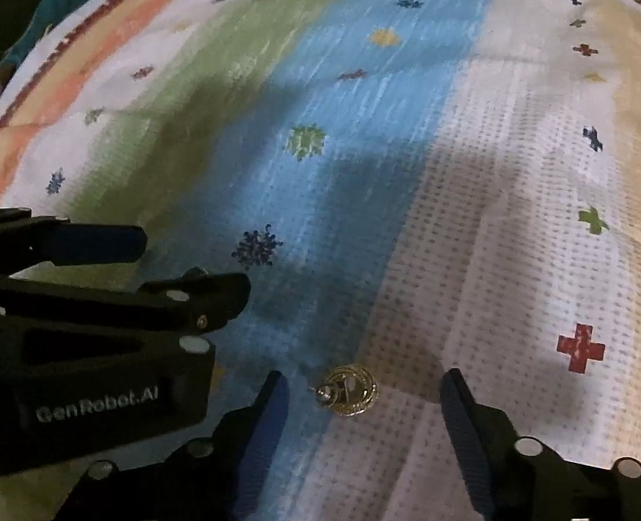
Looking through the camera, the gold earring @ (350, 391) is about 12.3 cm away.
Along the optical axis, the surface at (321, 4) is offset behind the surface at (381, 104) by 6.4 cm.
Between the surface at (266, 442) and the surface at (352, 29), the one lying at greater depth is the surface at (352, 29).
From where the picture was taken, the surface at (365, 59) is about 19.7 cm away.
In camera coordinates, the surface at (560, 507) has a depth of 4.5 cm.
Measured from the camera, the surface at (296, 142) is 17.4 cm away.
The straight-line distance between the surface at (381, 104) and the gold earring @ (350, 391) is 14.1 cm.
